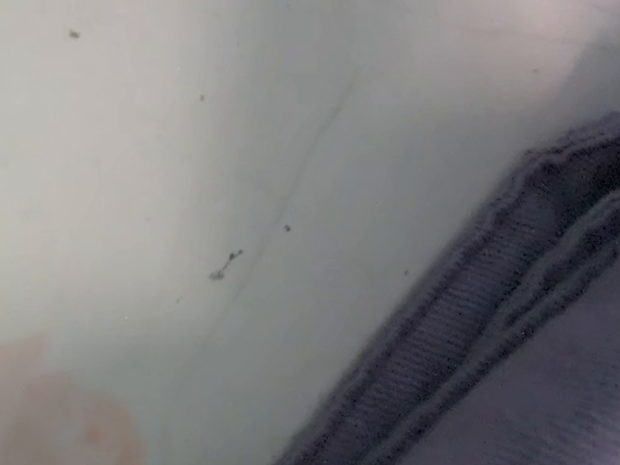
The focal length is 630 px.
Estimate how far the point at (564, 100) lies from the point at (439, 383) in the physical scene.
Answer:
0.058 metres
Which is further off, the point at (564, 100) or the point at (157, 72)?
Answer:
The point at (564, 100)
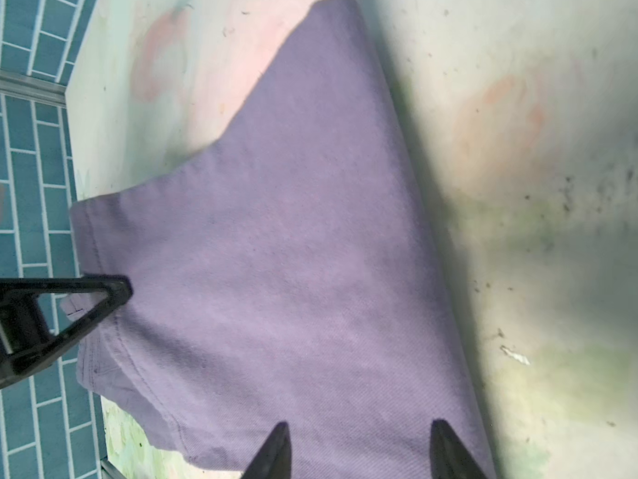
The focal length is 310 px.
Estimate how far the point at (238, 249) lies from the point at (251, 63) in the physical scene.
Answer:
0.138 metres
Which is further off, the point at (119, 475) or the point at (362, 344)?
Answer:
The point at (119, 475)
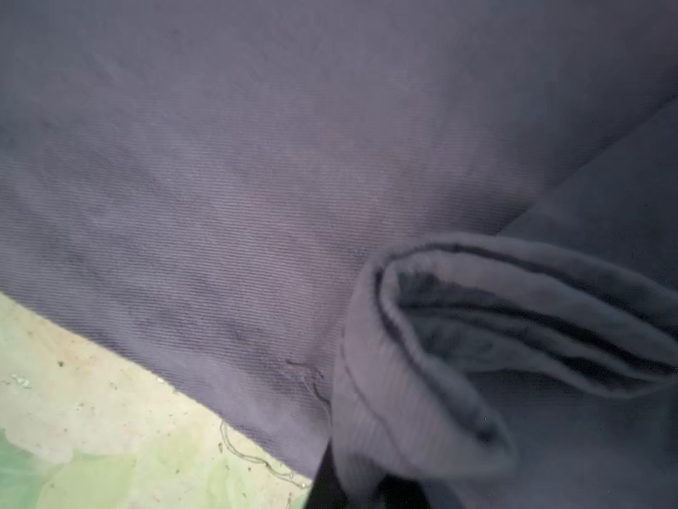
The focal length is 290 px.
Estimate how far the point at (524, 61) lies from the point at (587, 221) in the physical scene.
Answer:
0.061 metres
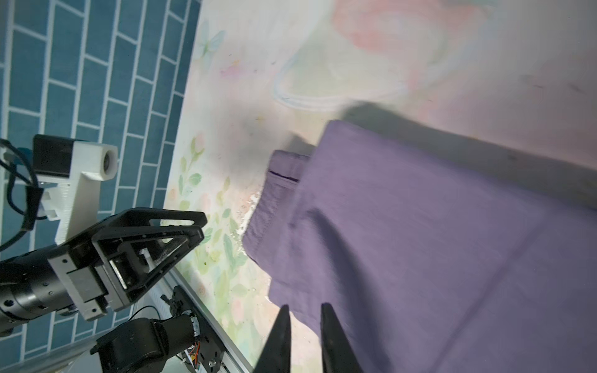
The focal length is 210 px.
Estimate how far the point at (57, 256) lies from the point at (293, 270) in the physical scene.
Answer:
0.208 metres
